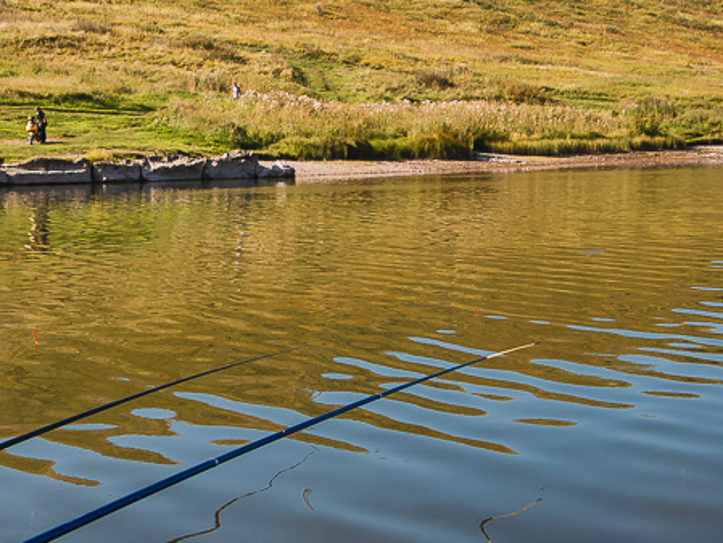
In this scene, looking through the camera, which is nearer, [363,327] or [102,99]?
[363,327]

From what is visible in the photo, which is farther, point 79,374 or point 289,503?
point 79,374

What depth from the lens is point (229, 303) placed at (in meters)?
11.4

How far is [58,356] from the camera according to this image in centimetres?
884

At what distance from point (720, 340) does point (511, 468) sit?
157 inches

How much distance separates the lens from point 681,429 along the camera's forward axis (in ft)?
23.6

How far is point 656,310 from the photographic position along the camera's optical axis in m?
11.1

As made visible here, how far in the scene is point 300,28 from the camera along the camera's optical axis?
65.3m

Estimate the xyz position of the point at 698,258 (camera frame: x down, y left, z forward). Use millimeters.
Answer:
(-215, -4126, 14661)

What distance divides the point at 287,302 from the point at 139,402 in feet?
13.2

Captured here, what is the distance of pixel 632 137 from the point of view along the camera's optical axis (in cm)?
4169

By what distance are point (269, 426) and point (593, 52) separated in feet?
219

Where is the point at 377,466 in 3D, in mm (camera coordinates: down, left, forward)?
(1092, -61, 6371)

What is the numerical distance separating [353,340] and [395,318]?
1.05 metres

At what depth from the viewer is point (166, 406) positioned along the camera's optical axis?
747 cm

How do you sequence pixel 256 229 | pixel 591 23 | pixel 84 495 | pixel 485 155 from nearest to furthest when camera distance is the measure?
1. pixel 84 495
2. pixel 256 229
3. pixel 485 155
4. pixel 591 23

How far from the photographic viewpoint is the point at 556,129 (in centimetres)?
4102

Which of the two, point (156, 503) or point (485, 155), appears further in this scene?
point (485, 155)

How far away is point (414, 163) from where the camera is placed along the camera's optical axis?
3479 cm

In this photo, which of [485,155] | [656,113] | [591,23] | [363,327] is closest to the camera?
[363,327]

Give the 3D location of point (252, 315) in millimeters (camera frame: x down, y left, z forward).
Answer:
(425, 1103, 10763)

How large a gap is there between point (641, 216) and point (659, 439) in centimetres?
1375

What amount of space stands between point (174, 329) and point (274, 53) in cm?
4418
